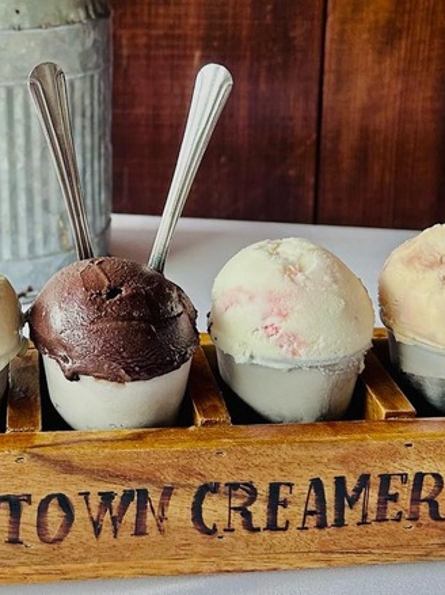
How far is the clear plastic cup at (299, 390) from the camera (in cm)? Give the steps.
Opposite edges: (217, 362), (364, 368)
Actual size parallel to the image plane ~ 8.0 cm
Size in the image = sqrt((364 - 217)**2 + (368 - 362)**2) = 147 px
Focal length ~ 1100 px
Depth = focal length * actual size / size in the image = 1100 * 8.0 / 147 = 59.9 cm
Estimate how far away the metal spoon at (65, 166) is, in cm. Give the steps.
Opposite edges: (44, 62), (78, 259)
Actual size parallel to the image plane ~ 11.5 cm
Size in the image = sqrt((78 - 44)**2 + (259 - 62)**2) = 200 px
Depth = focal length * actual size / size in the image = 1100 * 11.5 / 200 = 63.2 cm
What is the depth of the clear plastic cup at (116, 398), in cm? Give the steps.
Opposite edges: (47, 392), (184, 397)
Actual size parallel to the image plane ~ 7.2 cm
Size in the image = sqrt((184 - 47)**2 + (397 - 392)**2) = 137 px
Depth = focal length * actual size / size in the image = 1100 * 7.2 / 137 = 57.8 cm
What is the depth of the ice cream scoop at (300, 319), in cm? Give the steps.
Opposite edges: (290, 237), (290, 423)
Actual size parallel to the image plane ~ 9.9 cm
Size in the image = 423 - 237 = 186 px
Depth = focal length * actual size / size in the image = 1100 * 9.9 / 186 = 58.5 cm
